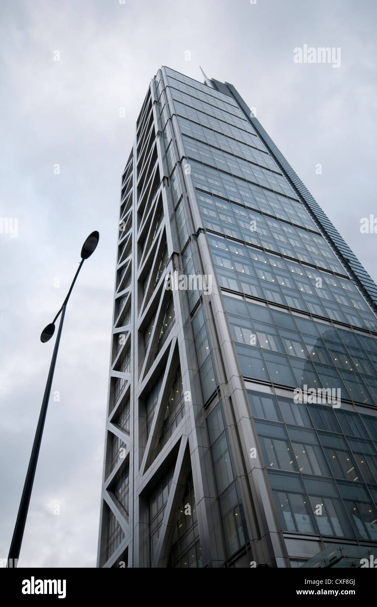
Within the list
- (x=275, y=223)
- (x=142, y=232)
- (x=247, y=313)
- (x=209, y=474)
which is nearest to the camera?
(x=209, y=474)

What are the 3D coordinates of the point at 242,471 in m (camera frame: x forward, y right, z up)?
(19.53, 2.40, -7.43)

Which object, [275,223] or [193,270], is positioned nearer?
[193,270]

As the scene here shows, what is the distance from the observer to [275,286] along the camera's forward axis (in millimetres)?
33250

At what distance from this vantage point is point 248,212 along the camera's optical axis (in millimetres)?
42312

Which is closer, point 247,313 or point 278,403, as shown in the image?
point 278,403

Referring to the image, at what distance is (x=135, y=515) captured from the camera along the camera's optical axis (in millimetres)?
29500

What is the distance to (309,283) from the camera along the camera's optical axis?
36812mm

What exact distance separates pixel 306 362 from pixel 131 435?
16043mm

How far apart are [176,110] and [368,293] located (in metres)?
35.8

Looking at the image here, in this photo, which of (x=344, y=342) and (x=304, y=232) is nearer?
(x=344, y=342)

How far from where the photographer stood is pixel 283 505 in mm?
18219

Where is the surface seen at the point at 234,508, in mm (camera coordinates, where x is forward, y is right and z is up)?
(18984, 1991, -8836)

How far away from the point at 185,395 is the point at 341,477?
909 centimetres

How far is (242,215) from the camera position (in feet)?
133

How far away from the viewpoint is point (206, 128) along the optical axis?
57.2 m

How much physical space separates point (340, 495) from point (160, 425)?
1352 centimetres

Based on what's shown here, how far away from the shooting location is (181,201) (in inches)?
1580

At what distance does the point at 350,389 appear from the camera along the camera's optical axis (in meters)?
27.5

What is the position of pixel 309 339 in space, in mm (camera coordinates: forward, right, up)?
(29609, 8085, -2417)

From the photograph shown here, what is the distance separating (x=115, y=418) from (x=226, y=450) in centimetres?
2438

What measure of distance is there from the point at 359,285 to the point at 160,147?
1314 inches
